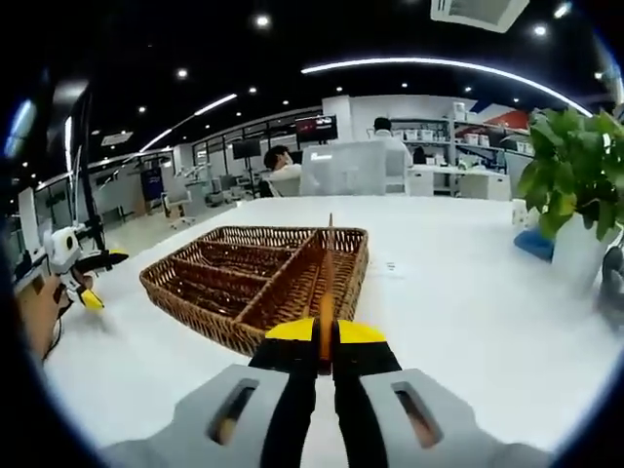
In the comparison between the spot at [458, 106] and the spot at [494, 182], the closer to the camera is the spot at [494, 182].
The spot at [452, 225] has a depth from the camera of 49.1 centimeters.
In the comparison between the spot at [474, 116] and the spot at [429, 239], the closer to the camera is the spot at [429, 239].
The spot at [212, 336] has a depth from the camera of 19.3 centimeters.
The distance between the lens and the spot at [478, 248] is 35.6 centimeters.
